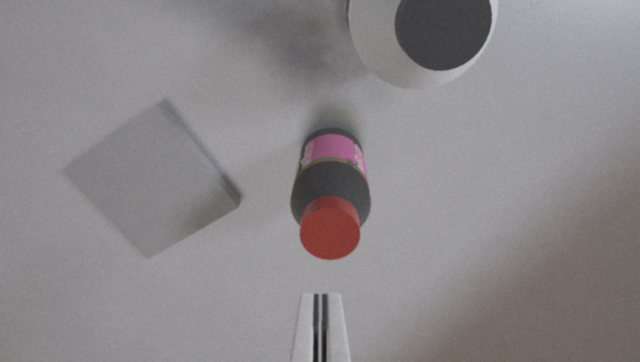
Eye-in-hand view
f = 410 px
For the log: distance between pixel (309, 48) and the bottle at (330, 193)?
A: 11 mm
B: 24 mm
C: 50 mm
D: 106 mm
D
I want to know how far the bottle at (330, 193) is from the camera.
A: 115 mm
B: 210 mm
B
How far is pixel (478, 64) from where the picture was taken?
A: 500 mm
B: 264 mm
C: 1789 mm
D: 946 mm
B
Please give distance of pixel (25, 165) from pixel (478, 64).
A: 329 mm
B: 612 mm
A
